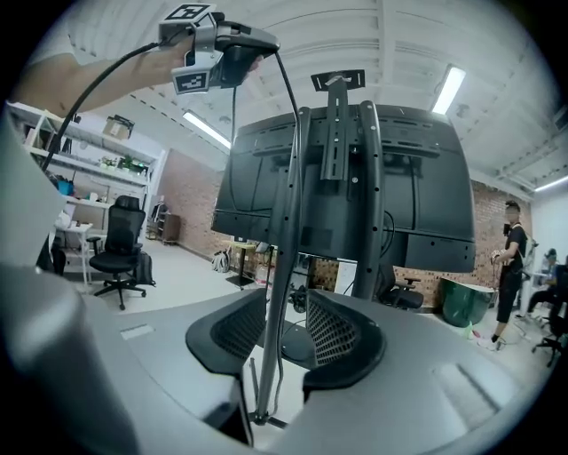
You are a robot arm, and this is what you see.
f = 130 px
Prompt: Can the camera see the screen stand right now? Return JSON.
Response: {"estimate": true}

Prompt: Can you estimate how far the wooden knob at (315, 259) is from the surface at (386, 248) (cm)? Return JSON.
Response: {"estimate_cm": null}

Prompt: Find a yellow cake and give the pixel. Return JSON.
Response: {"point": null}

